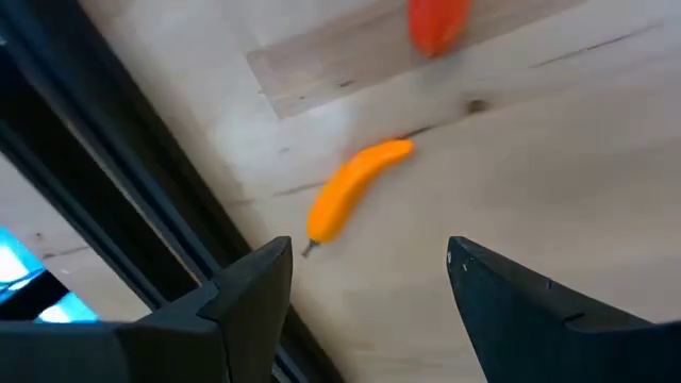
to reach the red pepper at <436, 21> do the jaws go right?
Yes
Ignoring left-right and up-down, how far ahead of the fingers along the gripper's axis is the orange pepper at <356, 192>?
2.2 cm
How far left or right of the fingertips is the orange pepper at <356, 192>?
0.5 cm to the left
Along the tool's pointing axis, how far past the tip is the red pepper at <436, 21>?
0.6 cm
